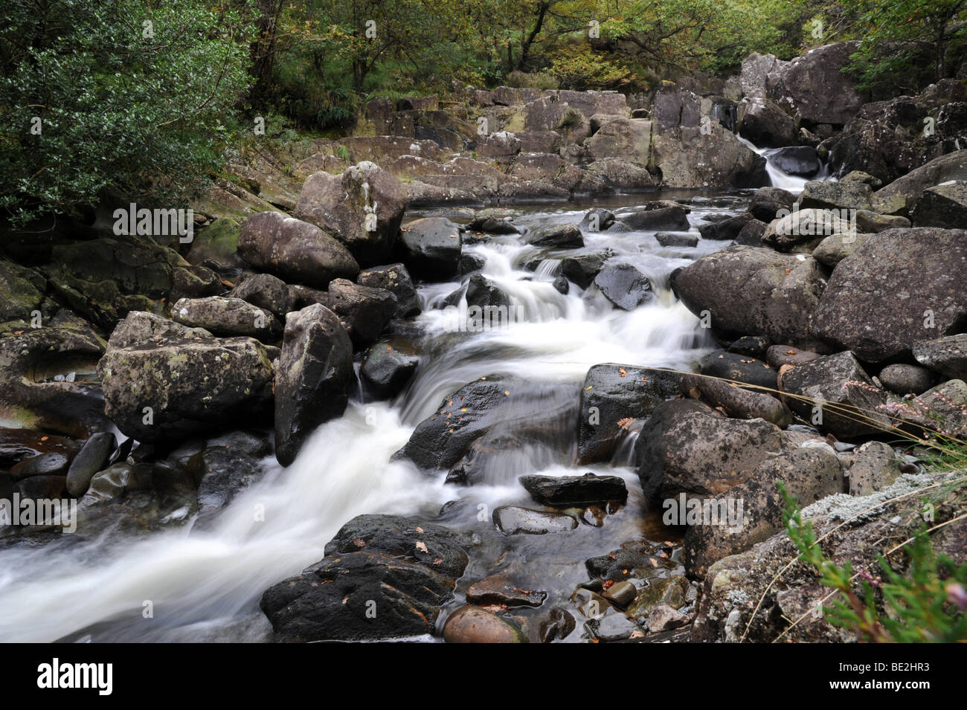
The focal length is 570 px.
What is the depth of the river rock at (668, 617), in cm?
390.8
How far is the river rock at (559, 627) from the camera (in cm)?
410.2
